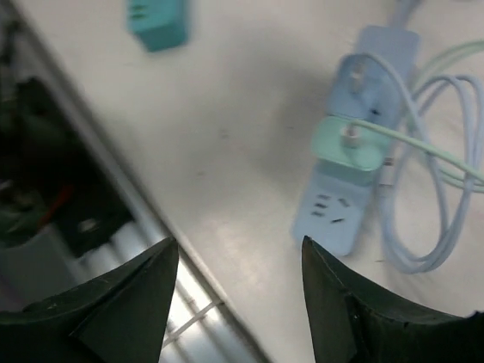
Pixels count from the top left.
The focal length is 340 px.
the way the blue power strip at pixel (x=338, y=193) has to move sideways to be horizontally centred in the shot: left.
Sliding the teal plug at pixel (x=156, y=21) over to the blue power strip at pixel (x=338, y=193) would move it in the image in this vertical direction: down.
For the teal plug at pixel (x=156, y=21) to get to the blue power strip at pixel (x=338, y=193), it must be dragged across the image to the right.
